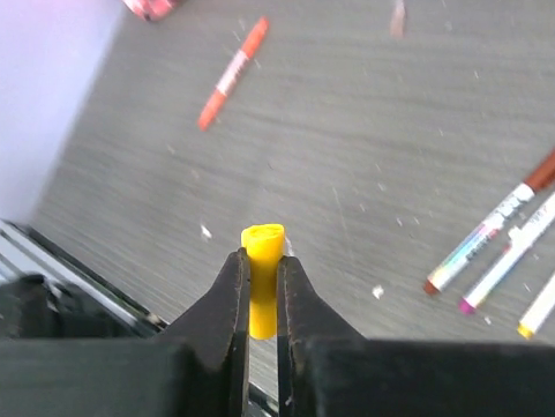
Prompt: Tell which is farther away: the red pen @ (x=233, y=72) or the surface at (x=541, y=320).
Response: The red pen @ (x=233, y=72) lies farther out.

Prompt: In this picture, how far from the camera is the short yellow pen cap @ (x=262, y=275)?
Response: That's 138 millimetres.

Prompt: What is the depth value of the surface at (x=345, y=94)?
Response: Somewhere near 417 millimetres.

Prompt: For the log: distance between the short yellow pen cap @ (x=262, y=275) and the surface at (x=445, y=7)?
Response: Somewhere around 349 millimetres.

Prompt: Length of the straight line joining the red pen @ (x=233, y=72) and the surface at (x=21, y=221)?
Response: It comes to 433 millimetres.

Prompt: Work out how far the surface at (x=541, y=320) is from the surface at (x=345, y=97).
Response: Around 240 millimetres.

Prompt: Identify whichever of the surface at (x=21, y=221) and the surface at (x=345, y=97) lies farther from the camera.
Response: The surface at (x=21, y=221) is further away.

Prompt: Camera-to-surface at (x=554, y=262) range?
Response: About 296 millimetres.

